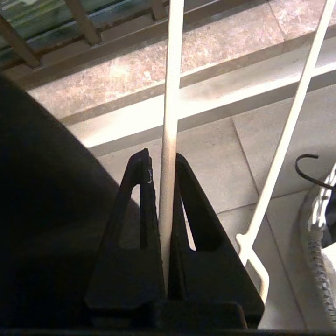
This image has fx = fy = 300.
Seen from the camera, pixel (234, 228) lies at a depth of 29.7 in.
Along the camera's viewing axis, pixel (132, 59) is 23.4 in out.
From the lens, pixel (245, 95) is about 29.5 in away.
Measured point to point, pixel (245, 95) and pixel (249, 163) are 6.4 in apart.
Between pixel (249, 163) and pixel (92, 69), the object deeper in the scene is pixel (249, 163).
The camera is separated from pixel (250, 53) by 22.5 in.
